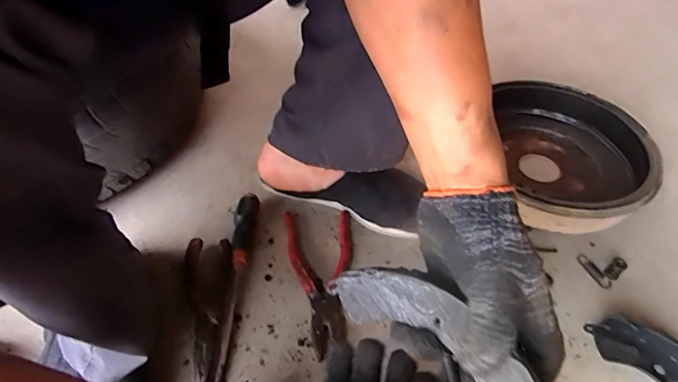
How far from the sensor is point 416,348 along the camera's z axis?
12.81 inches

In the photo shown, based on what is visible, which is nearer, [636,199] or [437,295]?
[437,295]

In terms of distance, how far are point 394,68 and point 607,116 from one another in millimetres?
505

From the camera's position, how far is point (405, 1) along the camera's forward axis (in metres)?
0.296

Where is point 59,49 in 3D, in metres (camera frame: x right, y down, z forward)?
(-0.131, -0.066, 0.208)

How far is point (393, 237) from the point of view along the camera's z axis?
607 millimetres

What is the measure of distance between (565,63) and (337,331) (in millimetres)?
770

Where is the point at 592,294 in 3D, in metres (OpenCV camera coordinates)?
(0.298, 0.121, 0.552)

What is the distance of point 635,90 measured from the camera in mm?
867

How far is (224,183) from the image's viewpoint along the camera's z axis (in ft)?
2.134

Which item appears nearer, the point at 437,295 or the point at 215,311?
the point at 437,295

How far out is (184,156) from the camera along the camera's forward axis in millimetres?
690

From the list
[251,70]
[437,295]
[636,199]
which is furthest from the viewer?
[251,70]

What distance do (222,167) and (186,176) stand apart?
0.173 ft

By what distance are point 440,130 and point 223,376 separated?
0.333m

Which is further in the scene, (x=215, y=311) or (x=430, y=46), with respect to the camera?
(x=215, y=311)

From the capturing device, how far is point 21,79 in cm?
18.6

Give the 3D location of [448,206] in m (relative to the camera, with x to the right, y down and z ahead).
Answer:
(0.076, 0.010, 0.320)

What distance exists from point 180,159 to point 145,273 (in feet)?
0.858

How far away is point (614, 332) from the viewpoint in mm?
492

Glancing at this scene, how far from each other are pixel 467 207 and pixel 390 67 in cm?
11.3

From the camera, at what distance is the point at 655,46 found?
947mm

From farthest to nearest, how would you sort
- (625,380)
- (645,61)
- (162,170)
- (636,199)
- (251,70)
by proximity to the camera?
(645,61)
(251,70)
(162,170)
(636,199)
(625,380)
